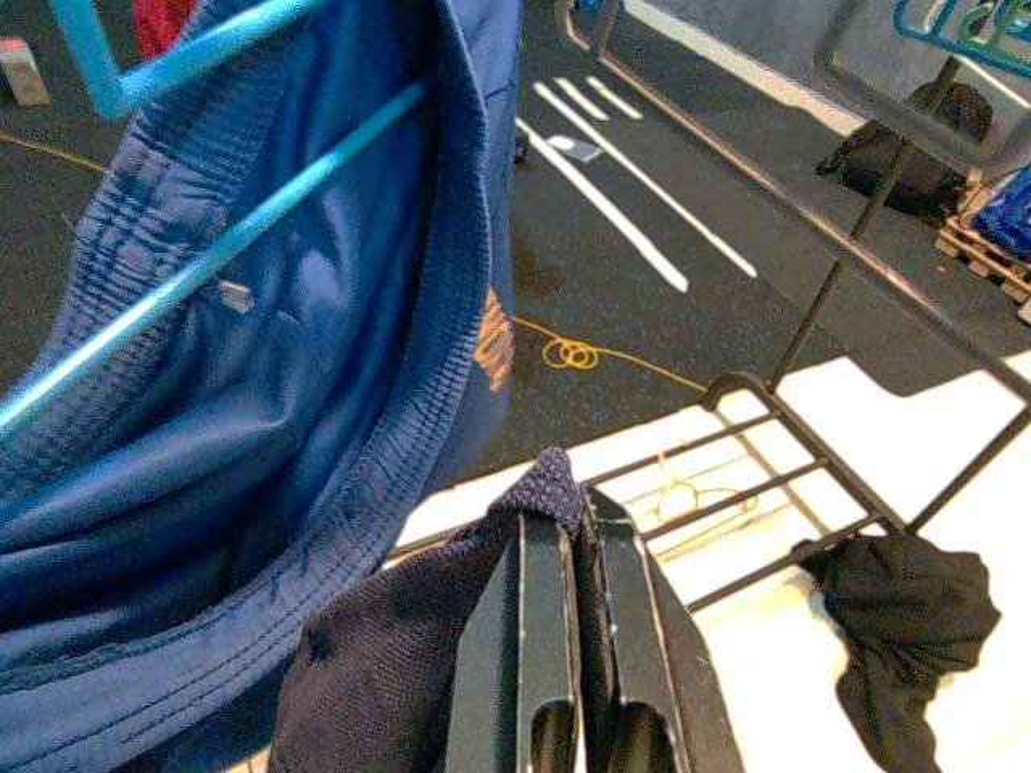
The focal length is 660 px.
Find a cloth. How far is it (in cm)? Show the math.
Location: (910, 604)
Opposite edges: (847, 667), (993, 627)
Span in the image = sqrt((993 - 847)^2 + (667 - 627)^2) = 151 px
Real span ≈ 19.1 cm
Depth = focal length * real span / span in the image = 660 * 19.1 / 151 = 83.5 cm
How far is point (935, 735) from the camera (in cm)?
86.2
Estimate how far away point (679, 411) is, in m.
1.117
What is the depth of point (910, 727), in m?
0.852
